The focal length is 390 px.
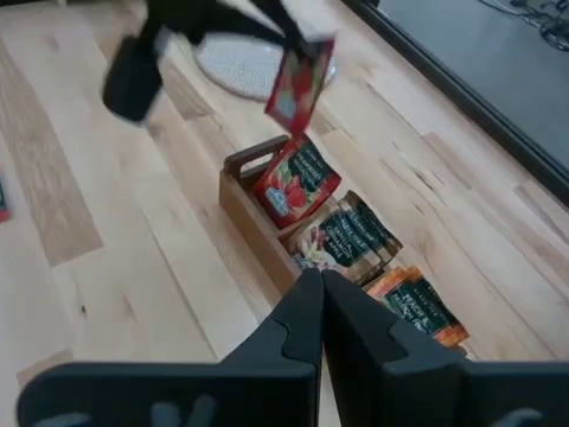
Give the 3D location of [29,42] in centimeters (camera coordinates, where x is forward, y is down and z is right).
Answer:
(47.7, -21.4, -32.0)

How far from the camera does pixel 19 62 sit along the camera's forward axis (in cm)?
45.5

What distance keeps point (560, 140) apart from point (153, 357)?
2.280 meters

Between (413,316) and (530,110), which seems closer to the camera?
(413,316)

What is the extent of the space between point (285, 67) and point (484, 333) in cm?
30.0

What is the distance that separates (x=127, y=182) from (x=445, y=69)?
1.518ft

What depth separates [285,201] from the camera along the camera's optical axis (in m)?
0.354

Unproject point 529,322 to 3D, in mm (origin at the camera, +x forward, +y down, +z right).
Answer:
(375, 107, 241)

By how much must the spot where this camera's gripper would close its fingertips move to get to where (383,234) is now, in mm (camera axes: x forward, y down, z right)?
(207, -2, 71)

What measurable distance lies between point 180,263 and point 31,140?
0.702 ft

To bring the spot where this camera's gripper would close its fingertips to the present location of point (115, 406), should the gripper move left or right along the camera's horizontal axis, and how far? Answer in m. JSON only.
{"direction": "left", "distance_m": 0.027}

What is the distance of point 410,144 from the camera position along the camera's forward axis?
485mm

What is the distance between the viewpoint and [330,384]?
0.312 metres

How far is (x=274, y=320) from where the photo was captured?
0.242ft

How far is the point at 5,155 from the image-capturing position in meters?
0.381

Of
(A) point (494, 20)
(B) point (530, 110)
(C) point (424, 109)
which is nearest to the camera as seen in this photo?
(C) point (424, 109)

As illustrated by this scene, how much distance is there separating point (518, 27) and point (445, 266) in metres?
2.811

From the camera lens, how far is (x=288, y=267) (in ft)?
1.029

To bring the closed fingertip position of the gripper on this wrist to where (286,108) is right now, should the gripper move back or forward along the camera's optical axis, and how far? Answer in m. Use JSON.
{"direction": "forward", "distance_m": 0.159}

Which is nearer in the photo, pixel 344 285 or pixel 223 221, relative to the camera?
pixel 344 285

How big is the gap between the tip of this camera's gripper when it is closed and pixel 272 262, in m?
0.229

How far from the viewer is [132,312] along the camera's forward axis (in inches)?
12.51

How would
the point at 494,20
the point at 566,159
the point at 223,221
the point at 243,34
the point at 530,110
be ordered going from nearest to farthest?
the point at 243,34, the point at 223,221, the point at 566,159, the point at 530,110, the point at 494,20

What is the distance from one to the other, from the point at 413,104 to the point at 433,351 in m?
0.520

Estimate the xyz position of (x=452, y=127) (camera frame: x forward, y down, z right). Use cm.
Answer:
(51.6, -11.5, 22.6)

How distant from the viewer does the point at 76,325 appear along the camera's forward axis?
305mm

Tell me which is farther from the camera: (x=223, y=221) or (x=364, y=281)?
(x=223, y=221)
